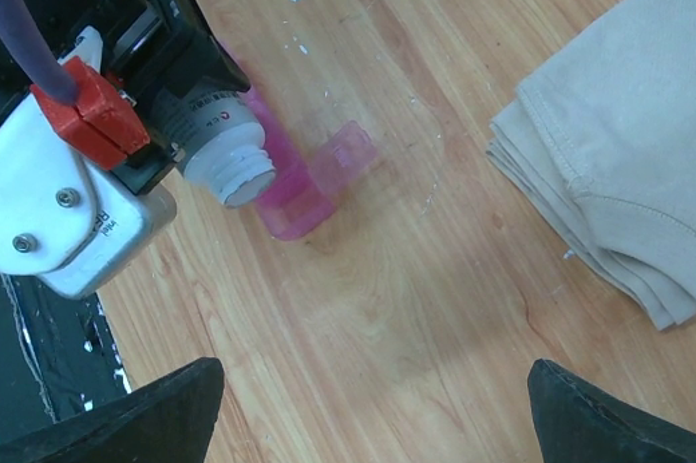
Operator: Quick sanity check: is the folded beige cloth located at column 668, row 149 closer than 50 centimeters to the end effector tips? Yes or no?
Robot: yes
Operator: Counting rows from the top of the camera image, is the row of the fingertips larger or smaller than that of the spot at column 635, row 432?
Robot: smaller
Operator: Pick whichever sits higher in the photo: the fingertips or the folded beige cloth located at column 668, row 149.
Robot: the folded beige cloth located at column 668, row 149
